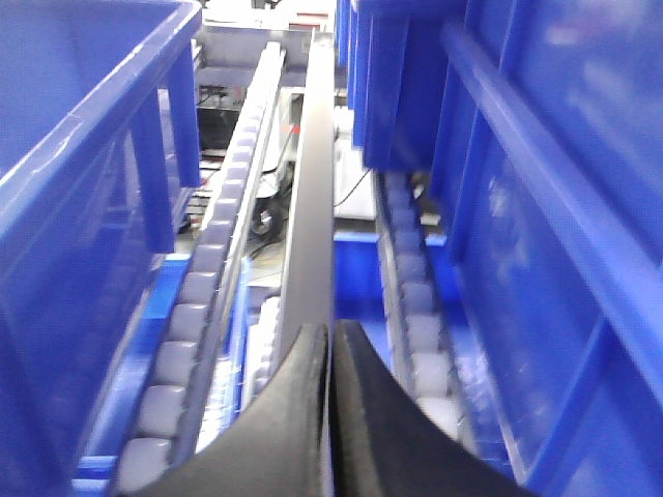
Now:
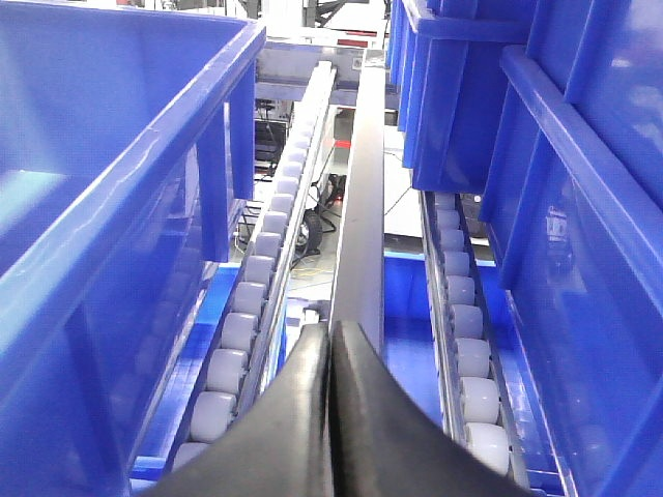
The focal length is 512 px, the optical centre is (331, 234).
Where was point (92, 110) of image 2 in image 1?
[23, 100]
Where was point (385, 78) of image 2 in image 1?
[335, 60]
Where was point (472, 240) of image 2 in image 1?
[422, 220]
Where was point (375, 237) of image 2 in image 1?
[325, 220]
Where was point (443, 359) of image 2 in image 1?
[395, 338]
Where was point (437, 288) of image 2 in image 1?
[388, 268]
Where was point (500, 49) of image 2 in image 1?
[440, 26]
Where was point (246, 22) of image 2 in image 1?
[180, 3]
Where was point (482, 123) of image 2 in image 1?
[427, 102]
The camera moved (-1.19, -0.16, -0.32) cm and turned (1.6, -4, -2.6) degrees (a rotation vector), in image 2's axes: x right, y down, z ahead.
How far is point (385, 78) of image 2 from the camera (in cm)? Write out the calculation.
In image 1: (335, 60)
Lens distortion: small
With the camera's turn undone = (335, 60) rotated by (-1.6, 4, 2.6) degrees = (378, 76)
Disparity in x = 378 - 385 = -7 px, too small to triangulate
Depth by eye ~ 83.3 cm
